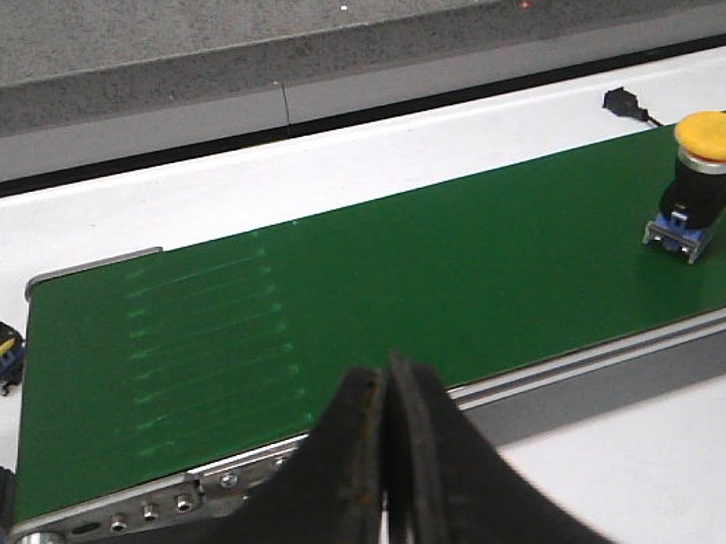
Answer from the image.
Please tell me the depth of point (121, 530) as seen from the camera. Answer in mm. Leave out the unit. 303
Please report the distance between the lens and point (699, 210). Answer in mm. Leave out the unit. 341
what depth is point (137, 355) at
Answer in mm. Leave out the unit. 356
how far is point (584, 492) from point (462, 259) in real life
Answer in mm. Leave out the unit. 140
distance camera point (304, 387)
Answer in mm. Leave out the unit. 334
What distance is point (617, 28) from the camera at, in mm? Leave out the unit. 605
What distance is point (584, 492) from the camera at, in mm? Leave out the unit. 356
